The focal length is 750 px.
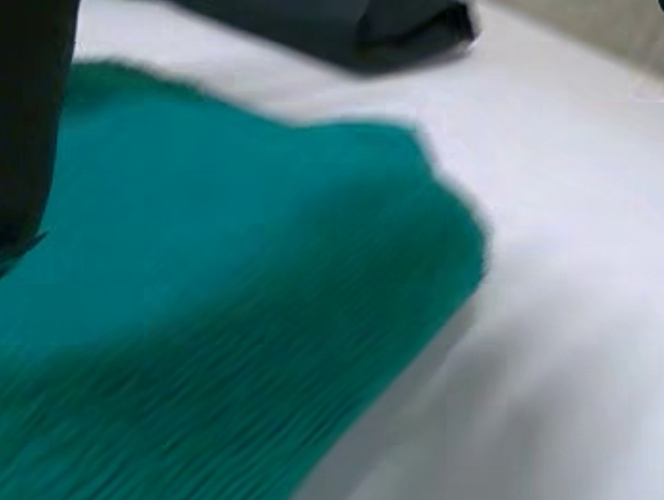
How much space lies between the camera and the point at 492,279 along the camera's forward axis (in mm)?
297

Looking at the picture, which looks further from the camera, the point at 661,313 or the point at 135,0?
the point at 135,0

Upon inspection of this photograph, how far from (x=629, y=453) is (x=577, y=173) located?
0.202m

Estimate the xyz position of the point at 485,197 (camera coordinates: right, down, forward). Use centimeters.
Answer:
(7.3, -2.5, 35.1)

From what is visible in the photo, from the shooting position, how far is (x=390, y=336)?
0.709 feet

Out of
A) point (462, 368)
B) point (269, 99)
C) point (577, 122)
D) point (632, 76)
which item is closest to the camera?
point (462, 368)

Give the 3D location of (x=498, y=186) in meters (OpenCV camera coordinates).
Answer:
(0.082, -0.031, 0.364)

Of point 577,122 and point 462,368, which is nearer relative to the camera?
point 462,368

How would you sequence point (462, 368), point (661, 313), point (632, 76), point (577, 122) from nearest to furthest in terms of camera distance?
point (462, 368) < point (661, 313) < point (577, 122) < point (632, 76)

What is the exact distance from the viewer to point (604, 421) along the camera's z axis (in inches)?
9.62

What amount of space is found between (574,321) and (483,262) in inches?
2.25

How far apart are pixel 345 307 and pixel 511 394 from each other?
7.1 cm

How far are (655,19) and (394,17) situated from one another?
0.917ft

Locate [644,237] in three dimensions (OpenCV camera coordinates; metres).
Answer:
(0.152, -0.006, 0.356)

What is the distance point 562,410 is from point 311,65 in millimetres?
266

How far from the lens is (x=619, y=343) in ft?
0.920

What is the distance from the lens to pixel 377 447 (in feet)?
0.705

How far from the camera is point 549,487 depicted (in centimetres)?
21.7

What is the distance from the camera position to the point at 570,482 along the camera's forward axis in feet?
0.722

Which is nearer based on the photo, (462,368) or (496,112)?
(462,368)

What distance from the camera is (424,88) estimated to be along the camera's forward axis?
45.1 cm

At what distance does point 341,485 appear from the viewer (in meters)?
0.202

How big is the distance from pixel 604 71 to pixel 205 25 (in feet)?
1.110
